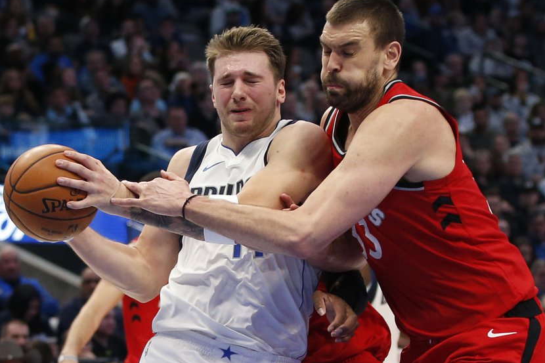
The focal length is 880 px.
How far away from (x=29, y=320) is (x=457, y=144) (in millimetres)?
5754

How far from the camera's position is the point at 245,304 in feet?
11.9

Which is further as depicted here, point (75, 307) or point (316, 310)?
point (75, 307)

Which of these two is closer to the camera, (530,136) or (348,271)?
(348,271)

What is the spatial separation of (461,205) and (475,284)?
0.33 meters

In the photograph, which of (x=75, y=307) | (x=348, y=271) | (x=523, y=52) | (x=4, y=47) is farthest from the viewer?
(x=523, y=52)

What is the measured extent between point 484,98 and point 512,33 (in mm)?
3482

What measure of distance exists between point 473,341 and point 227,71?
1.55 meters

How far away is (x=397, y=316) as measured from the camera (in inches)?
156

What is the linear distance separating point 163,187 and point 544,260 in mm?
7774

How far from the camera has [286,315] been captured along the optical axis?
3715 mm

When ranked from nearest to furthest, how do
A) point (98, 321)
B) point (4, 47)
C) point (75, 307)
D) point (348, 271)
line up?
point (348, 271), point (98, 321), point (75, 307), point (4, 47)

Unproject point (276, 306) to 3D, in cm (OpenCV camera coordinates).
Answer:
(1, 52, 368)

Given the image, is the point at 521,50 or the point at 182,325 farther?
the point at 521,50

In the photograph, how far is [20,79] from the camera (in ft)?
36.2

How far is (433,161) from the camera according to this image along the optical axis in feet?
11.7

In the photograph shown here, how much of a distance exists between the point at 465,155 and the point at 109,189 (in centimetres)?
947

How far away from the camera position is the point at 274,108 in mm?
4005

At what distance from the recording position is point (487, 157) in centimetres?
1200

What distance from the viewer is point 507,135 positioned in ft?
44.0

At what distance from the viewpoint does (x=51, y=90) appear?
11014 millimetres

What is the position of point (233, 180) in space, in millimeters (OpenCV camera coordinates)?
(-172, -6, 3885)

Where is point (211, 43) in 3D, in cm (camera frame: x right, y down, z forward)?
(-28, -63, 405)
